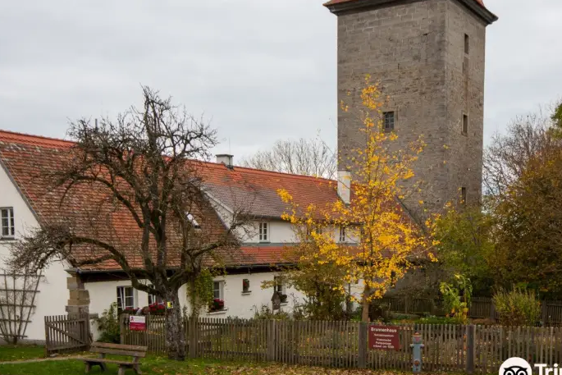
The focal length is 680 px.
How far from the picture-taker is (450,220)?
3002cm

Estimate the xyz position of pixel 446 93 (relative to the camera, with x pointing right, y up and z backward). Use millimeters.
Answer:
(8434, 4758, -34363)

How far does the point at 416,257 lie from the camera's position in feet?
82.6

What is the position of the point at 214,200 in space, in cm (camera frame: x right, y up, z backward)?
(-258, -51, -2689)

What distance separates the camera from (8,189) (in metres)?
22.2

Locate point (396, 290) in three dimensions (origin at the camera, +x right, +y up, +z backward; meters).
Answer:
(5.38, -4.80, -31.77)

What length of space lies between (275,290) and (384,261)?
793 centimetres

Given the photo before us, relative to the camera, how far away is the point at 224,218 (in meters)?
26.7

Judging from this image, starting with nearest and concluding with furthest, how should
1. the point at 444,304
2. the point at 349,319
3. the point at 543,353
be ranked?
the point at 543,353 < the point at 349,319 < the point at 444,304

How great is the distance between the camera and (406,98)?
1395 inches

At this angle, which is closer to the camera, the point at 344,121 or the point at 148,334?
the point at 148,334

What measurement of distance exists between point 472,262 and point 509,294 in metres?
6.93

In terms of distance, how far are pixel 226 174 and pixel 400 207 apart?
9.74 m

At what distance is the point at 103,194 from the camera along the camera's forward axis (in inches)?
939

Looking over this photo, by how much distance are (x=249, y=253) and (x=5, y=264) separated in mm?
8539

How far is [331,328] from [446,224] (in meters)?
13.5

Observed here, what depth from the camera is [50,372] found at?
1618 cm

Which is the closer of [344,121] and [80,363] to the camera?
[80,363]

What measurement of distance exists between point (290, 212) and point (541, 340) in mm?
14514

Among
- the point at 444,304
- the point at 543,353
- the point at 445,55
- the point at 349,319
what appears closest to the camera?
the point at 543,353

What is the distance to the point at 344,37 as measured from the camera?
37.2 metres

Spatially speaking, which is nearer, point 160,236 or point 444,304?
point 160,236

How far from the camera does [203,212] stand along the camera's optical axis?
26.0m
